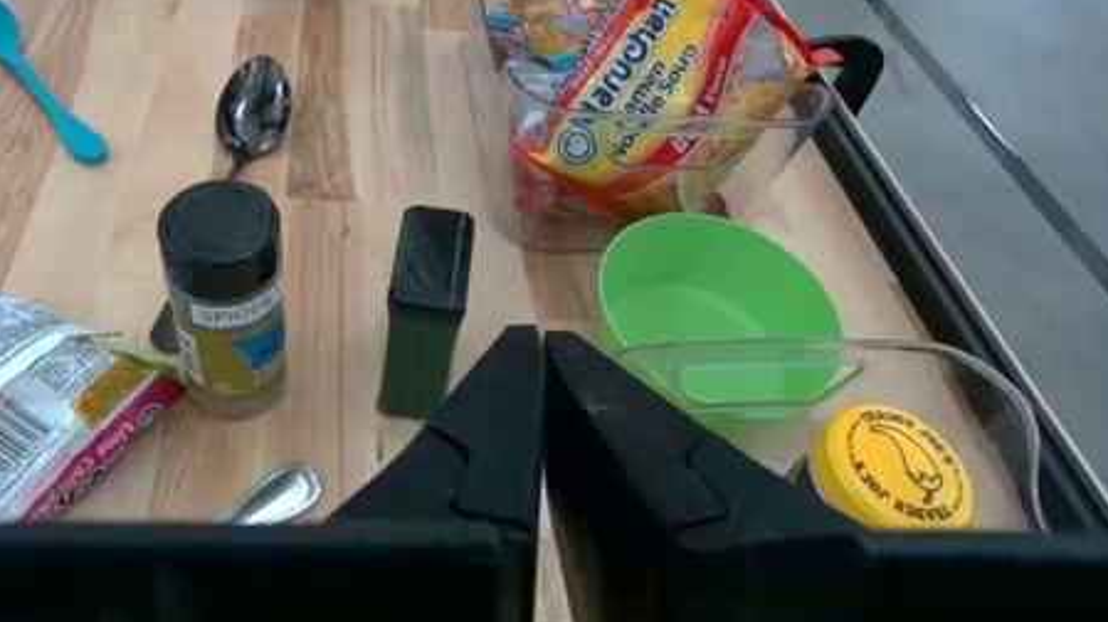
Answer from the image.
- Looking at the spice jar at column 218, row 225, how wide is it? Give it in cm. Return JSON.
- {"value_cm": 4.1}
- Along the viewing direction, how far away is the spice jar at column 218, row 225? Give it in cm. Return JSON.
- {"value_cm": 29.2}
